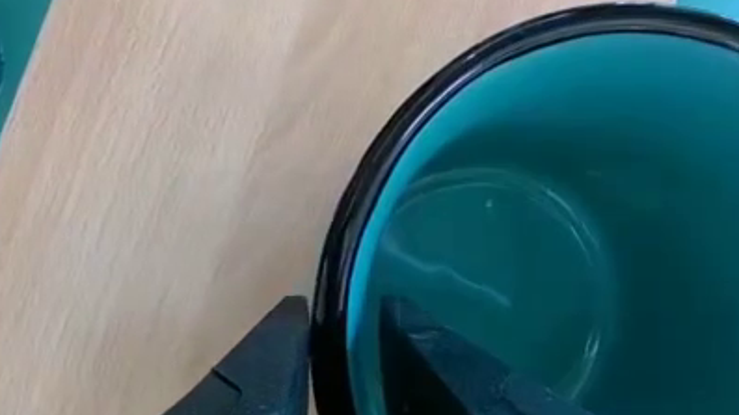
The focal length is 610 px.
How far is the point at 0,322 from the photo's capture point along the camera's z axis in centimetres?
16.7

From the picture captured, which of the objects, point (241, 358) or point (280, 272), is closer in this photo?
point (241, 358)

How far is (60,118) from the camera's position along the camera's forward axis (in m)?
0.177

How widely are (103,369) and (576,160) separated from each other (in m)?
0.144

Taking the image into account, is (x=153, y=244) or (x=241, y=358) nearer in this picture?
(x=241, y=358)

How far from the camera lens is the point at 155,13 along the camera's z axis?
0.186 metres

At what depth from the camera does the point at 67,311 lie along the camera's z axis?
0.172 meters

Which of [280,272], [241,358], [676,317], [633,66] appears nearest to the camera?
[241,358]

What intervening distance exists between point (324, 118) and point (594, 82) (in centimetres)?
9.2

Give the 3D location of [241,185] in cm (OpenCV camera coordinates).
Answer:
(-4.0, -0.7, 18.6)

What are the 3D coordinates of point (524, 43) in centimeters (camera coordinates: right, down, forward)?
(2.5, -2.7, 10.2)

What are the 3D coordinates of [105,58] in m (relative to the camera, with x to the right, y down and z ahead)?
(-0.083, -0.047, 0.181)

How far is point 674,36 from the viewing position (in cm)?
10.8

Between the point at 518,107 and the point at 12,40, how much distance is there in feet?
0.976

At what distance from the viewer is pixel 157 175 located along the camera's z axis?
18.1cm

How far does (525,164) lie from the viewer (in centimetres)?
16.4

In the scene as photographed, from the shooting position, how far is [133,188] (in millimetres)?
179

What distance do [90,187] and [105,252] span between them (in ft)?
0.067

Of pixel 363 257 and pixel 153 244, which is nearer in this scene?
pixel 363 257

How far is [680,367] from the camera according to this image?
155 mm

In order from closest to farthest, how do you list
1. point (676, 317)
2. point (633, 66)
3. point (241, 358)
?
1. point (241, 358)
2. point (633, 66)
3. point (676, 317)

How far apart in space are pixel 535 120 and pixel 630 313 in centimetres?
6.7

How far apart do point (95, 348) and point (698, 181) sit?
0.164 m
